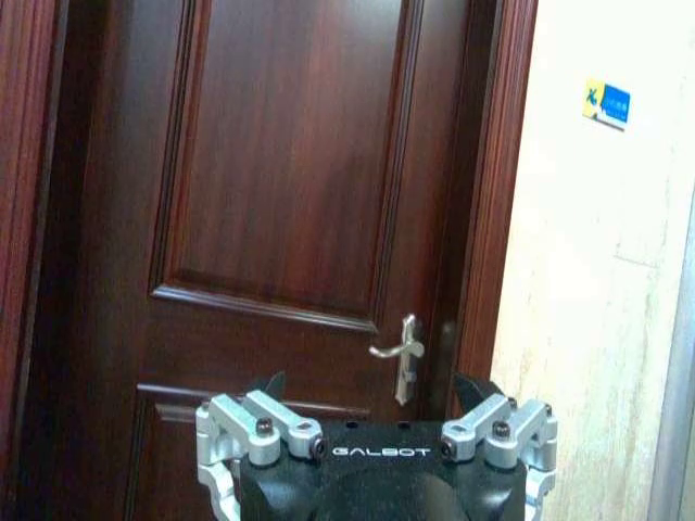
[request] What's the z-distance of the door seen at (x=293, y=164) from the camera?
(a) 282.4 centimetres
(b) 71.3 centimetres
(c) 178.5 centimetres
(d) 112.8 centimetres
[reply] (b)
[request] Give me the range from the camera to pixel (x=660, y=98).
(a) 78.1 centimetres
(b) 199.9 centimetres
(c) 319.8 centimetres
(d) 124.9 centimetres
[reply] (a)
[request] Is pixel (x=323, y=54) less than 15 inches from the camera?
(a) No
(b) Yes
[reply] (a)
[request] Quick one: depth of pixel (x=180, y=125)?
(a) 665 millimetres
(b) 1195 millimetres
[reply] (a)
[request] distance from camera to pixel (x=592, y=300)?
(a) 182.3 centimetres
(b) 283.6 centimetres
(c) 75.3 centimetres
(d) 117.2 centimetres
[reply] (c)
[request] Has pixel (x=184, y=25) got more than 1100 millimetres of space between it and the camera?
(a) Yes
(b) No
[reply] (b)
